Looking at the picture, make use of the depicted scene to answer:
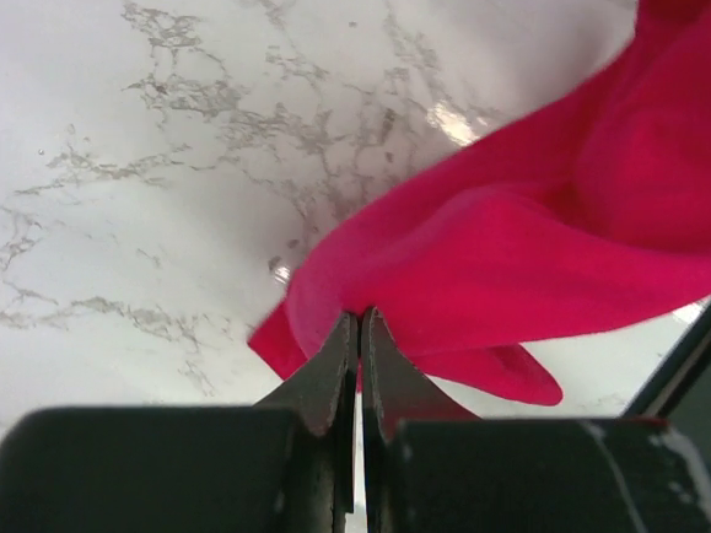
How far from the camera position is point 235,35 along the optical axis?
318 millimetres

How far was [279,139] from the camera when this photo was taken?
33.3 centimetres

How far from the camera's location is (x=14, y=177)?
322mm

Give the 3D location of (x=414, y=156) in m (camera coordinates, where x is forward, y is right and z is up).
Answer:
(0.343, 0.042, 0.079)

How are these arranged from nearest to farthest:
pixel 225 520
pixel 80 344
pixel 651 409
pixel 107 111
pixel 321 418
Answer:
pixel 225 520 < pixel 321 418 < pixel 107 111 < pixel 80 344 < pixel 651 409

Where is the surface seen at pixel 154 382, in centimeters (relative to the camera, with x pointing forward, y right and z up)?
(35.5, -14.8, -8.5)

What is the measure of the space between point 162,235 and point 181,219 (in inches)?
0.68

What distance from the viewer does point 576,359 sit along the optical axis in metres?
0.383

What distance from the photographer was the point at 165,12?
312mm

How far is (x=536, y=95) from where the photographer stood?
1.124 feet

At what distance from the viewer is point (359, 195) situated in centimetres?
34.5

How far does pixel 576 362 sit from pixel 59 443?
1.341ft

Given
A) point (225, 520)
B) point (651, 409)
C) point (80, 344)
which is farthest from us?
point (651, 409)

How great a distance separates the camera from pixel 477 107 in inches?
13.41

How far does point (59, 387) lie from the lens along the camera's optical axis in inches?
13.77

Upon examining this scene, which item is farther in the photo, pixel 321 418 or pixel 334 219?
pixel 334 219

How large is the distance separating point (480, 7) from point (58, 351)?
384mm

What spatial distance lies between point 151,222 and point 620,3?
36.8 centimetres

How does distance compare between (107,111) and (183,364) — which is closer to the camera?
(107,111)

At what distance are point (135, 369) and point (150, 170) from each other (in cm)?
14.4

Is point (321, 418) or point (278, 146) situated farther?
point (278, 146)

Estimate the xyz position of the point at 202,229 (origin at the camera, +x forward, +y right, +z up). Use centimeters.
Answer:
(33.9, -10.7, 2.6)

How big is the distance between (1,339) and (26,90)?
0.563 feet
